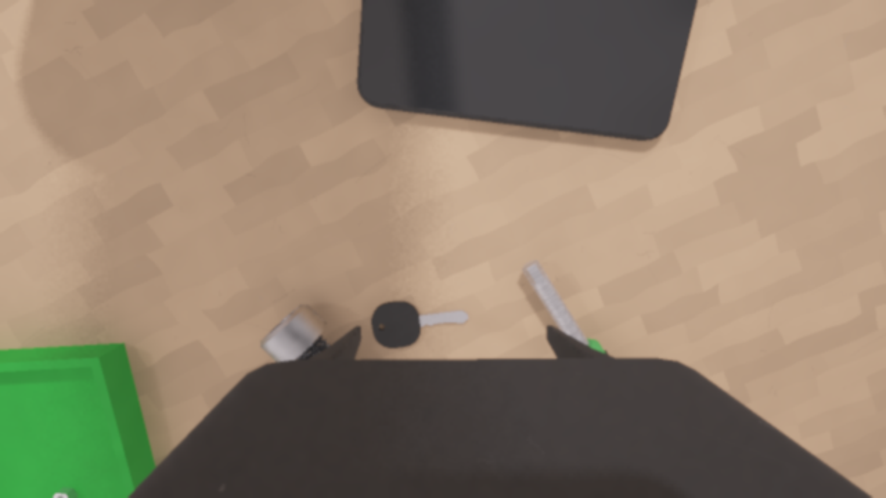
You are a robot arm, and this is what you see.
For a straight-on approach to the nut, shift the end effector 9.2 inches left and 4.8 inches down.
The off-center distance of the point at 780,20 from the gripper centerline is 6.4 inches right.
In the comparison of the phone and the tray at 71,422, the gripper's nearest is the phone.
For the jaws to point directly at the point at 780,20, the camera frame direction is up.
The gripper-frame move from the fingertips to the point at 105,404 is 7.4 inches left, 2.2 inches down and 1.5 inches forward.
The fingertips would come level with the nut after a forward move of 2.0 inches.
